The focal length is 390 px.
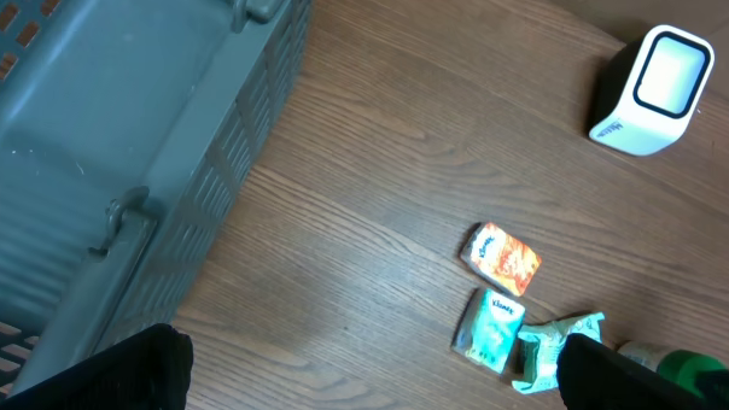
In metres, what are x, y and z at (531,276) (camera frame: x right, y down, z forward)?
(0.181, 0.078, 0.418)

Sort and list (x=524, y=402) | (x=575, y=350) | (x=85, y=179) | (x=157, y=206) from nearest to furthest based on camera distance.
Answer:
(x=575, y=350) < (x=157, y=206) < (x=85, y=179) < (x=524, y=402)

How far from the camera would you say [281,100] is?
400mm

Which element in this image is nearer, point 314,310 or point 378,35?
point 314,310

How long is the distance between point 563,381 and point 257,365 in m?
0.360

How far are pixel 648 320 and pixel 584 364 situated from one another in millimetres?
491

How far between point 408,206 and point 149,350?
373mm

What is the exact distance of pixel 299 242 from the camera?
42.0cm

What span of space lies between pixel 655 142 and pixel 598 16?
7.56 inches

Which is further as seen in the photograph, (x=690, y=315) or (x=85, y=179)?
(x=690, y=315)

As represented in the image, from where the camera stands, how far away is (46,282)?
0.361 meters

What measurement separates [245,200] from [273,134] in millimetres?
79

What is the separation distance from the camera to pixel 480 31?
496mm

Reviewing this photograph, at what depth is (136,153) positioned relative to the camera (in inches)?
15.32

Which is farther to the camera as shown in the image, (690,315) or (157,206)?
(690,315)

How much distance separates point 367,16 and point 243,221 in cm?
28.6

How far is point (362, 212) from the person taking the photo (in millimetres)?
435

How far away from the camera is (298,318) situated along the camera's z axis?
1.334 ft

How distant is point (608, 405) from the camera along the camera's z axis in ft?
0.250

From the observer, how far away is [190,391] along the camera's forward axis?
38.1 cm

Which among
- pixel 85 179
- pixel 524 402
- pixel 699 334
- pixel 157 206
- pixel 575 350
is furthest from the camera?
pixel 699 334

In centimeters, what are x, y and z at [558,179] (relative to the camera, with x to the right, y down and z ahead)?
(23.8, -3.2, 47.6)

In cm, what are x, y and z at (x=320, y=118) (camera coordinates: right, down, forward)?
(-5.0, -9.7, 44.7)
